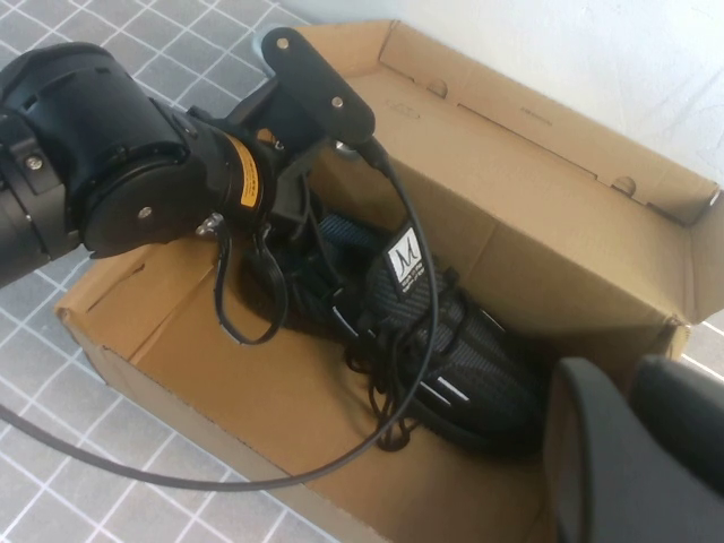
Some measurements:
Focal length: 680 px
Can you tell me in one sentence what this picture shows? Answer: A black robot arm reaches into an open cardboard box holding dark lace-up footwear, on a grey tiled floor beside a pale wall.
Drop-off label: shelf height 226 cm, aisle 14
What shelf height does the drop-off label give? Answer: The label gives a shelf height of 226 cm.
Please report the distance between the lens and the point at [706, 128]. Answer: It's 54.7 centimetres away.
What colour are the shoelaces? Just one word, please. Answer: Black
